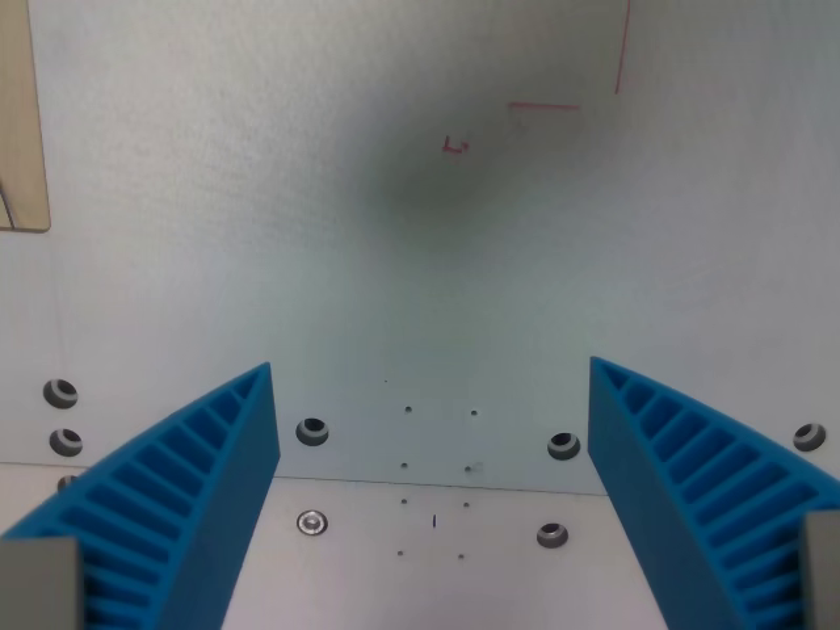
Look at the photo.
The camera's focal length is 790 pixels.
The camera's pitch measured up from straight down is 21 degrees.
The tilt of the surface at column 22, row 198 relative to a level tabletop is 1 degree.
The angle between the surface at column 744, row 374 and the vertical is 90 degrees.
